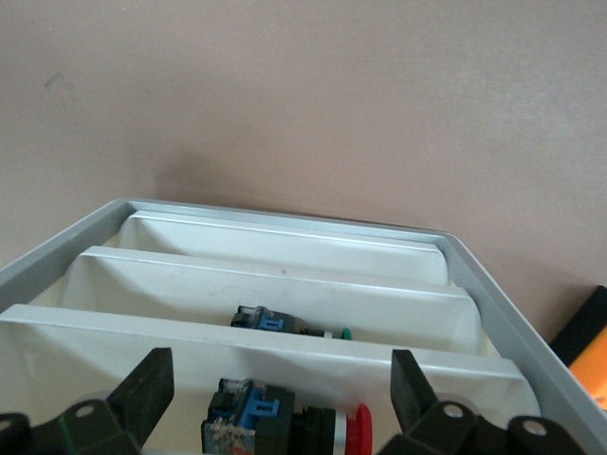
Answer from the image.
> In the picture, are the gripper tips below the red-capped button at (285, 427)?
no
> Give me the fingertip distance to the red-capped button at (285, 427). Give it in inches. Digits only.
1.1
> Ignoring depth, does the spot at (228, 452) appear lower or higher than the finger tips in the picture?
lower
